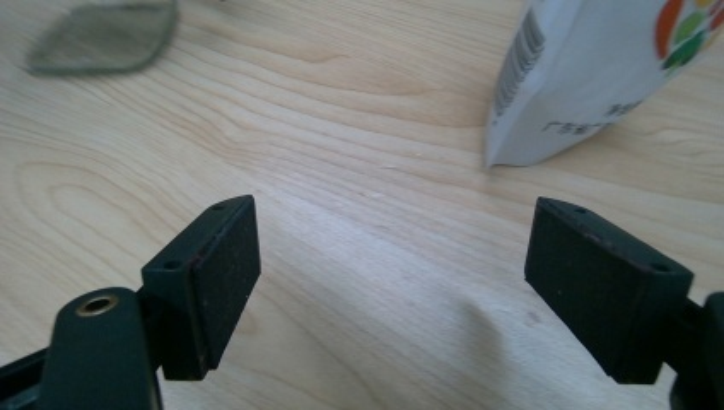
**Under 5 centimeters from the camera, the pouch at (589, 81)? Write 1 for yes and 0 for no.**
0

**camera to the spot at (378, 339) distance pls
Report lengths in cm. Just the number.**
11.2

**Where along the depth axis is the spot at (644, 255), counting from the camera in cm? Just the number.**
6.6

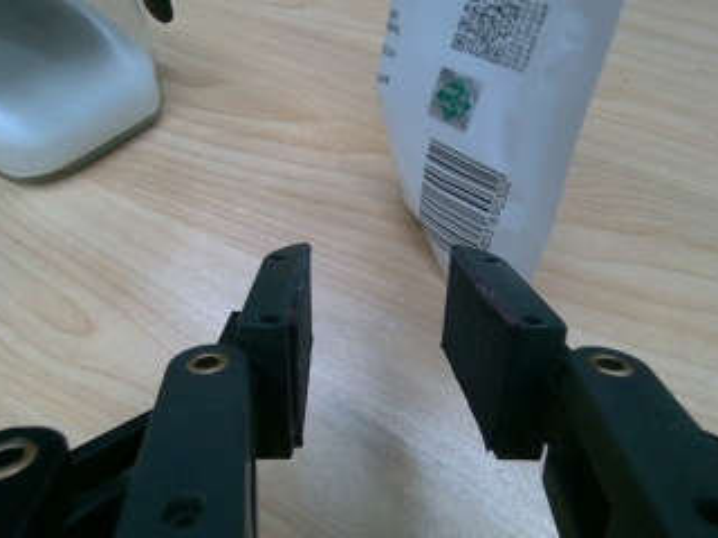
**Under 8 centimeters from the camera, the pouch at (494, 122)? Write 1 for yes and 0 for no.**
0

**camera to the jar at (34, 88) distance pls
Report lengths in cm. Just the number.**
16.3

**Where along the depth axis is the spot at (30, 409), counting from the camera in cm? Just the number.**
11.9

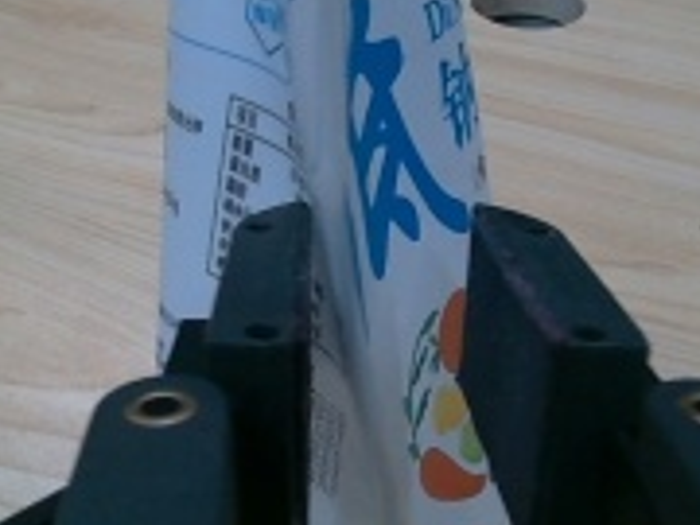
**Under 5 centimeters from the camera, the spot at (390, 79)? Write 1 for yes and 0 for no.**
0

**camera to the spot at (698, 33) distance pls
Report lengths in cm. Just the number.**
35.1

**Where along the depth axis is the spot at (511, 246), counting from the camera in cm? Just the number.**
9.4

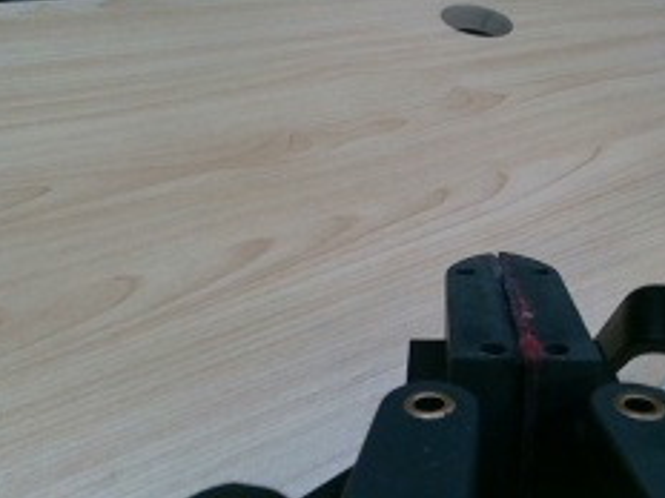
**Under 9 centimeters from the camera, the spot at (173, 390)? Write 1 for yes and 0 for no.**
0

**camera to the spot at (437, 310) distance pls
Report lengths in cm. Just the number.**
22.8

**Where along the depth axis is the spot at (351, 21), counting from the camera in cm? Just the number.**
39.8

